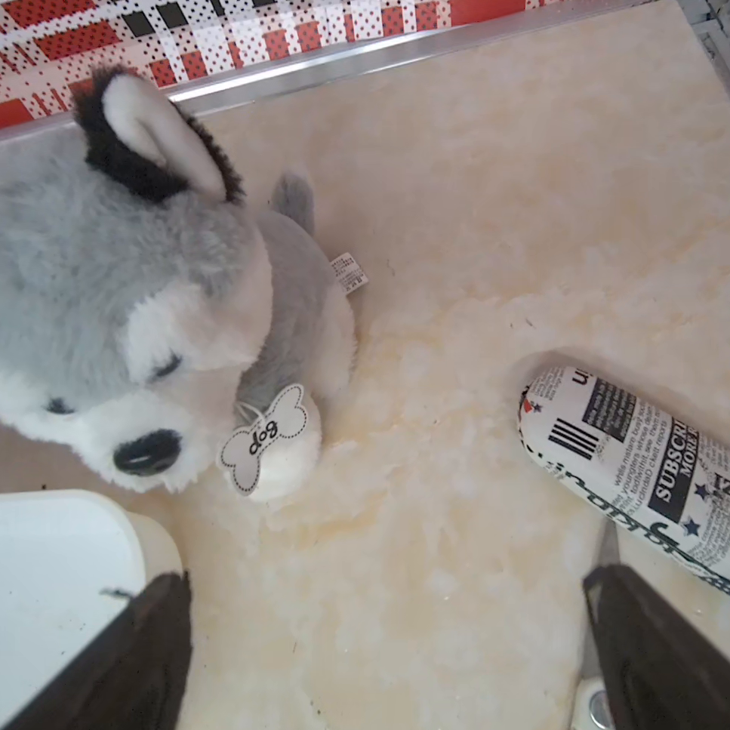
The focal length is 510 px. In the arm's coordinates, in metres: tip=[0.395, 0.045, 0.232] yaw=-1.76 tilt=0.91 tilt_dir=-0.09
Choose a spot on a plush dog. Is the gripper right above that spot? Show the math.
Plush dog: pixel (118, 306)
Spot straight below the gripper: (437, 592)
Error right in the image ≈ -0.082 m
Error up in the image ≈ 0.071 m
Image right, in the arm's axes = (cos(yaw), sin(yaw)) = (cos(-1.76), sin(-1.76)) = (-0.188, -0.982)
Image up, in the arm's axes = (-sin(yaw), cos(yaw)) = (0.982, -0.188)
Move = error right × image right + error up × image up = -0.082 × (-0.188, -0.982) + 0.071 × (0.982, -0.188) = (0.085, 0.067) m
New position = tip + move = (0.395, 0.045) + (0.085, 0.067) = (0.480, 0.112) m
Distance to move = √(0.085² + 0.067²) = 0.108 m
Lined up (within 0.02 m)? 0.108 ≥ 0.02, so no
